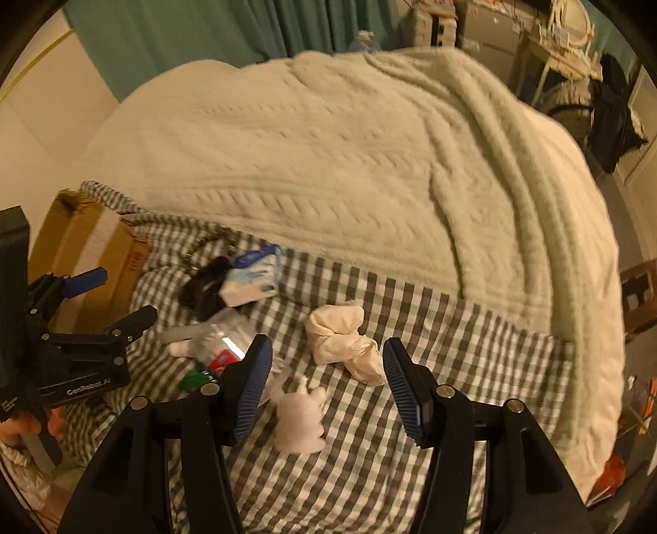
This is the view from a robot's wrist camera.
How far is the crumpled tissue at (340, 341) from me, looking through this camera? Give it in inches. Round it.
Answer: 9 inches
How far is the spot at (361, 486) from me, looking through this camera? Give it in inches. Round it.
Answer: 7 inches
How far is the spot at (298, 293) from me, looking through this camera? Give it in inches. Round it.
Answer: 10 inches
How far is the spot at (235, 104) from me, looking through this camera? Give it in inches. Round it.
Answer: 14 inches
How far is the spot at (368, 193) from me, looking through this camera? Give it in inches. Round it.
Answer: 10 inches
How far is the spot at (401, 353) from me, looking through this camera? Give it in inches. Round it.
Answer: 4 inches
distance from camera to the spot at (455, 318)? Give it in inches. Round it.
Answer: 9 inches
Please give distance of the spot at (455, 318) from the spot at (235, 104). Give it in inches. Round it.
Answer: 19 inches
